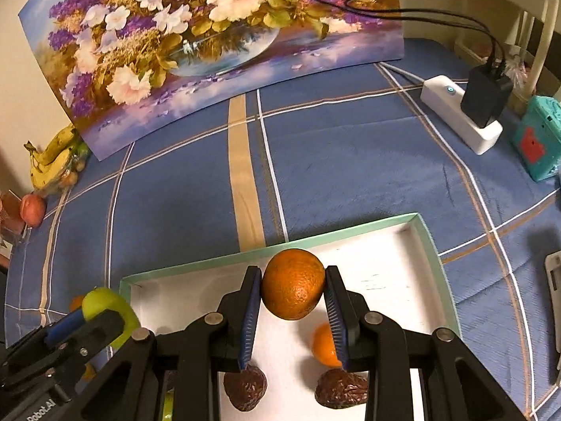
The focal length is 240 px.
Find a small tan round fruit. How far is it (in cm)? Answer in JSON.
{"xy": [291, 287], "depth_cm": 10.1}
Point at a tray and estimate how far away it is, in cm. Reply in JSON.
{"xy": [389, 260], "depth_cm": 18.9}
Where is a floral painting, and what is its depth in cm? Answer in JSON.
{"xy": [142, 33], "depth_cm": 22.5}
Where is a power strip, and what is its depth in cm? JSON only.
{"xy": [441, 94], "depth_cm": 23.1}
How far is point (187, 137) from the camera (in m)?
0.313
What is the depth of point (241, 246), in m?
0.223
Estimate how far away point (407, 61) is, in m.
0.312
